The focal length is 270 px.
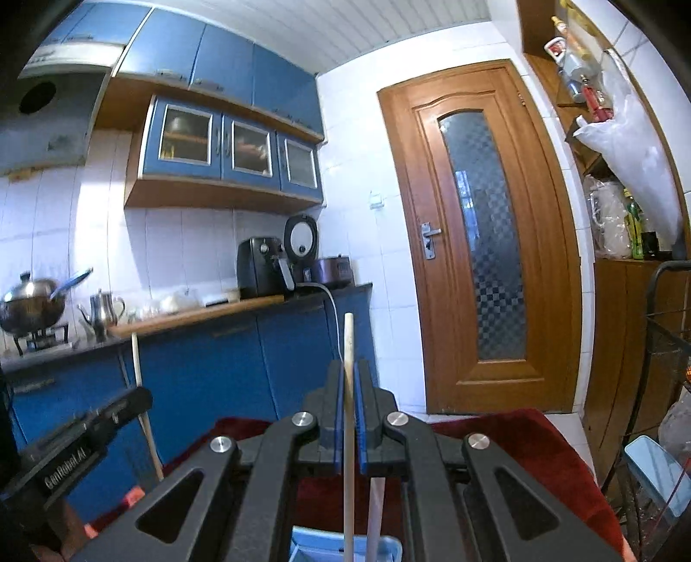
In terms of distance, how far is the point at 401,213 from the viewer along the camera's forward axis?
1321 millimetres

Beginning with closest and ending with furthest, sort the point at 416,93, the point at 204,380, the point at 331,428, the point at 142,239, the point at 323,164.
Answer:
the point at 331,428 → the point at 204,380 → the point at 142,239 → the point at 416,93 → the point at 323,164

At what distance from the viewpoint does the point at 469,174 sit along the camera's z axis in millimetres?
1084

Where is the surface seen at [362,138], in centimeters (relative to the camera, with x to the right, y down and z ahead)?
(9.5, -94.8, 135.6)

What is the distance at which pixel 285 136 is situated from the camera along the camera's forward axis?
1.273 metres

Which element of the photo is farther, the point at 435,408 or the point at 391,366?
the point at 391,366

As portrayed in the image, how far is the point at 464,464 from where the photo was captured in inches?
2.42

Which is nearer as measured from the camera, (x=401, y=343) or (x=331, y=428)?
(x=331, y=428)

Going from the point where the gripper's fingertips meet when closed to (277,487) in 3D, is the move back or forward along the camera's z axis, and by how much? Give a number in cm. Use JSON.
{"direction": "back", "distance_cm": 7.9}

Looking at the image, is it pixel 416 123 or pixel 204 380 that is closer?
pixel 204 380

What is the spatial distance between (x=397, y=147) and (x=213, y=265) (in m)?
1.149

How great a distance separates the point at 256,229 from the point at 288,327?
77.7cm

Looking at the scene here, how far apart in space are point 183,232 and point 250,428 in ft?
3.483

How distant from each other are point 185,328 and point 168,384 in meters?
0.163

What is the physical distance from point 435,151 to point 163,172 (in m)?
1.234

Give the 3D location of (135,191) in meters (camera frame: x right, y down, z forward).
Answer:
(-0.825, -0.423, 0.726)

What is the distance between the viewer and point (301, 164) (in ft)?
4.531

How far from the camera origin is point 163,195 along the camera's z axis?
0.858 metres

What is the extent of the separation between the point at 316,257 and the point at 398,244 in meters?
0.536

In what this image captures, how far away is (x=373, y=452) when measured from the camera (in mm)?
70

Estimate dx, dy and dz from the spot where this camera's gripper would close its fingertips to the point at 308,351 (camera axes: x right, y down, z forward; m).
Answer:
(-0.155, 0.170, 0.917)

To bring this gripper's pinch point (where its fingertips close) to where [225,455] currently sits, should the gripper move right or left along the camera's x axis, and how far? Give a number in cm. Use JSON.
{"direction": "left", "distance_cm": 3.6}

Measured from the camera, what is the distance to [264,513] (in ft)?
0.139

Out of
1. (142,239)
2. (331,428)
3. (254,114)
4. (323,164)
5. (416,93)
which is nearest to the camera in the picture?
(331,428)

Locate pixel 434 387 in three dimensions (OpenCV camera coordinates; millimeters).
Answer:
(479, 478, 1330)

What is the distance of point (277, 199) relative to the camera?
1.321 m

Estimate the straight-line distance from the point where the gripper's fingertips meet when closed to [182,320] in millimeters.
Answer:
648
